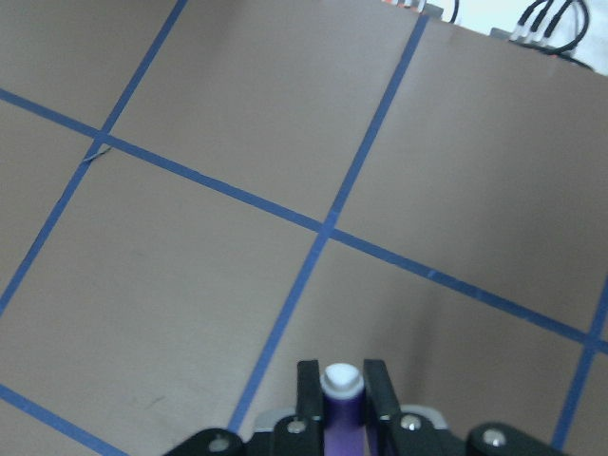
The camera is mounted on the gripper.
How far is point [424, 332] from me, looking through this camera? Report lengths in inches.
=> About 14.6 inches.
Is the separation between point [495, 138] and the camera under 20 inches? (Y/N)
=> Y.
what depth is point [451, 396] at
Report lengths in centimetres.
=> About 35.8 centimetres.
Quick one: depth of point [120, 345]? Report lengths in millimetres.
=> About 384 millimetres.
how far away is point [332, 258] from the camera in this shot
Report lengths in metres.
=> About 0.391 metres.
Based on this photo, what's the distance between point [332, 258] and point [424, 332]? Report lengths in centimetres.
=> About 9.9 centimetres.
